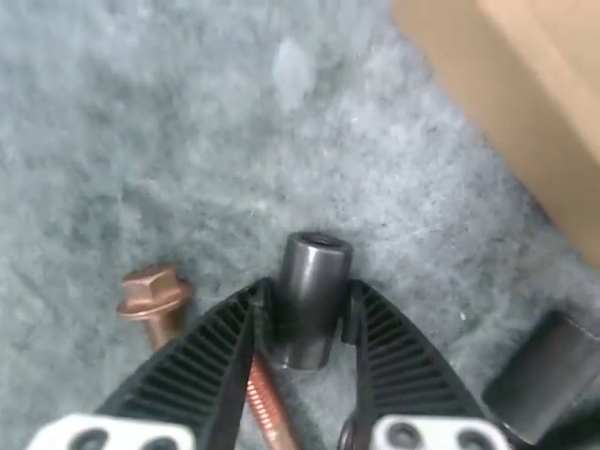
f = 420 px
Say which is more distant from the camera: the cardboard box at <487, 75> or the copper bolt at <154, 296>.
The copper bolt, it's more distant.
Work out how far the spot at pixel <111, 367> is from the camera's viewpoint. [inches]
Approximately 5.5 in.
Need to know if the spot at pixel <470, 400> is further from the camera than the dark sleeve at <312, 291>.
No
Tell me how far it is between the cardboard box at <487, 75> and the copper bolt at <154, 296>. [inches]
About 4.4 in.
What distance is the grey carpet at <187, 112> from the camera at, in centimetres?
That's 13.0 cm.
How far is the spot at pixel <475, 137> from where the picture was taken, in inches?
The depth is 5.2 in.
